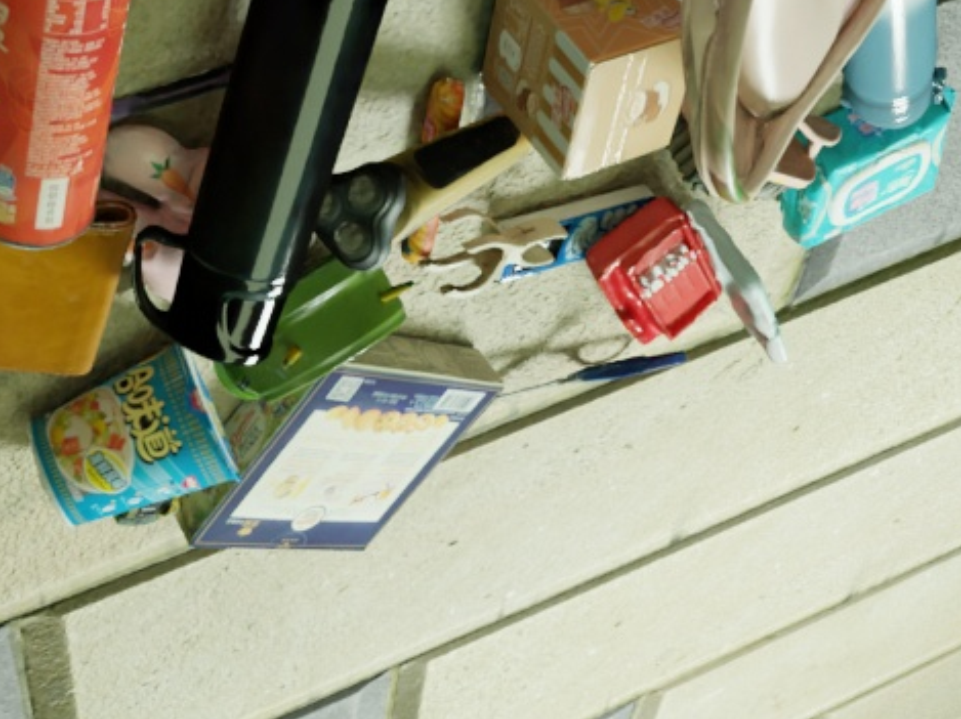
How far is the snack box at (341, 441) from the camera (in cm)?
131.2
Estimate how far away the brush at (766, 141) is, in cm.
125.8
